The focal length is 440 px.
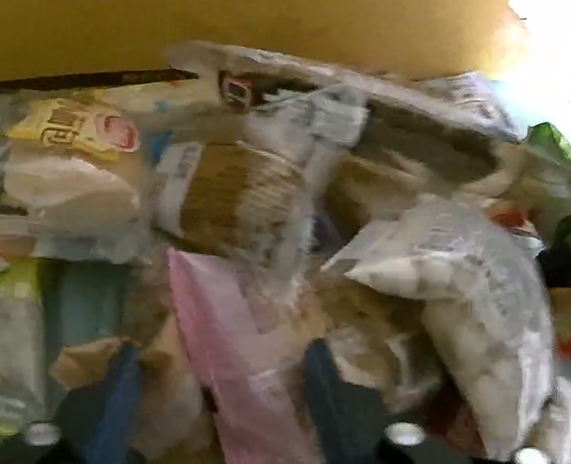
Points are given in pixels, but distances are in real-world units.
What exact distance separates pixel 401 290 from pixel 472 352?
1.21 inches

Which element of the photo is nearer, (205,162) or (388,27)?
(205,162)

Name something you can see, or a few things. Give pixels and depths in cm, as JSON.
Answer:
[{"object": "pink plastic packet", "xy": [242, 378], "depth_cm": 11.6}]

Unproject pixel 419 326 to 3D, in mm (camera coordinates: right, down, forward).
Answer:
(45, 31, 141)

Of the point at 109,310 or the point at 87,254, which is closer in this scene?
the point at 87,254

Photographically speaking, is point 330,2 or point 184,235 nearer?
point 184,235

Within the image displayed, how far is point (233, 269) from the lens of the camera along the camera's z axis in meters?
0.132

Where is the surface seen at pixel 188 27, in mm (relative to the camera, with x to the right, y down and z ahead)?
(-46, -103, 201)

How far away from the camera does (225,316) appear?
12.3 cm

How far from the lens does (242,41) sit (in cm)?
21.8

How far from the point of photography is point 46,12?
0.547 ft

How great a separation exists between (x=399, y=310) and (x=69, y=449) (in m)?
0.108

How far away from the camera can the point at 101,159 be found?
5.23 inches

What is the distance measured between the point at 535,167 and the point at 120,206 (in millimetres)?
159

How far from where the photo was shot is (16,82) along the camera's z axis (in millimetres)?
191

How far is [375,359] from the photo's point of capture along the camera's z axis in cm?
13.3

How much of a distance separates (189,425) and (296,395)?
3.2 centimetres

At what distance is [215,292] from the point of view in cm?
12.6
